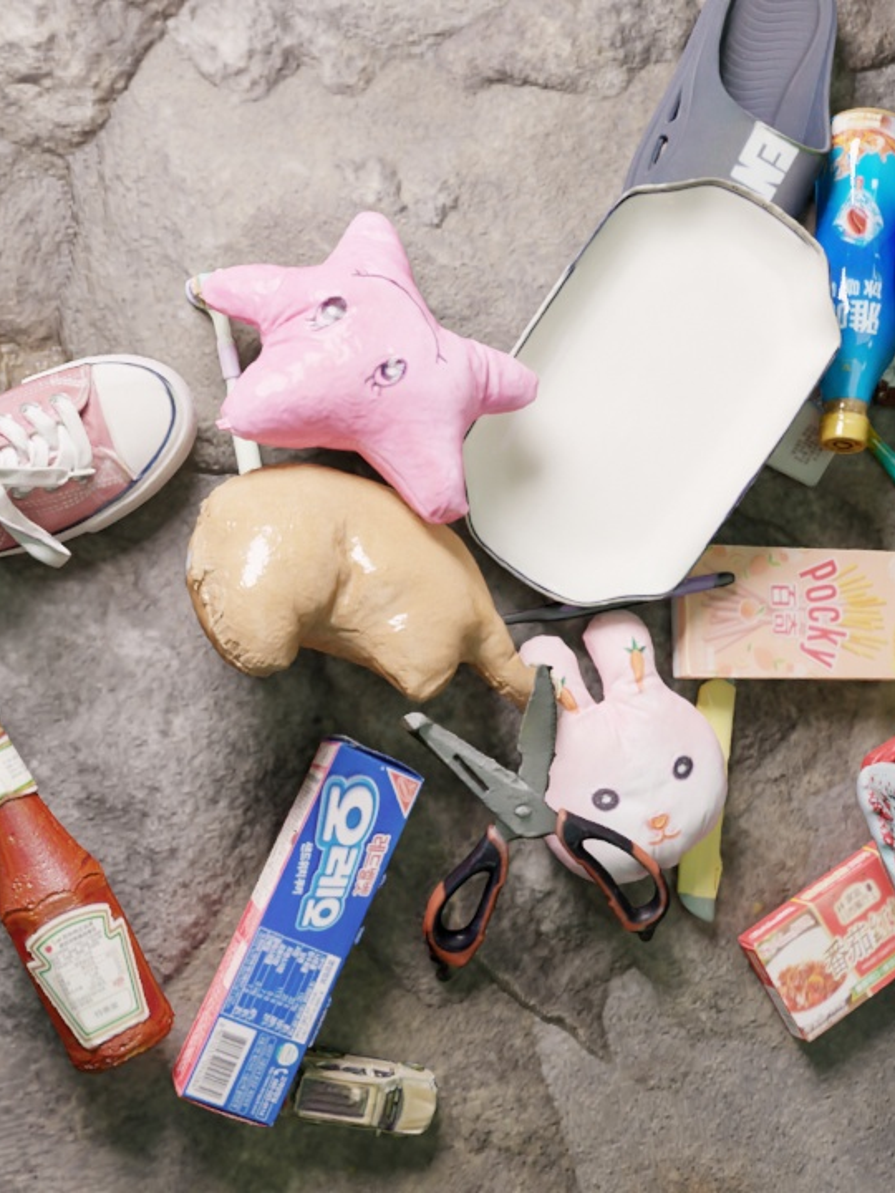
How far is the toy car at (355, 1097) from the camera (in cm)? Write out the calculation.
Opposite edges: (297, 1082), (437, 1106)
Real size ≈ 8.1 cm
Size in pixels = √((437 − 297)² + (1106 − 1082)²) = 142 px
Focal length ≈ 1520 px
Depth = focal length × real size ÷ size in pixels = 1520 × 8.1 ÷ 142 = 86.7 cm
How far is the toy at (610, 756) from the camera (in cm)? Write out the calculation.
Opposite edges: (591, 619), (676, 867)
Real size ≈ 15.7 cm
Size in pixels = √((676 − 591)² + (867 − 619)²) = 262 px
Depth = focal length × real size ÷ size in pixels = 1520 × 15.7 ÷ 262 = 91.1 cm
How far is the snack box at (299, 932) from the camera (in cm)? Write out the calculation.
Opposite edges: (379, 754), (217, 1113)
Real size ≈ 21.8 cm
Size in pixels = √((379 − 217)² + (1113 − 754)²) = 394 px
Depth = focal length × real size ÷ size in pixels = 1520 × 21.8 ÷ 394 = 84.1 cm
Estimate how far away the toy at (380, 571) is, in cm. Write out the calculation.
Opposite edges: (185, 576), (509, 628)
Real size ≈ 18.1 cm
Size in pixels = √((509 − 185)² + (628 − 576)²) = 328 px
Depth = focal length × real size ÷ size in pixels = 1520 × 18.1 ÷ 328 = 83.9 cm
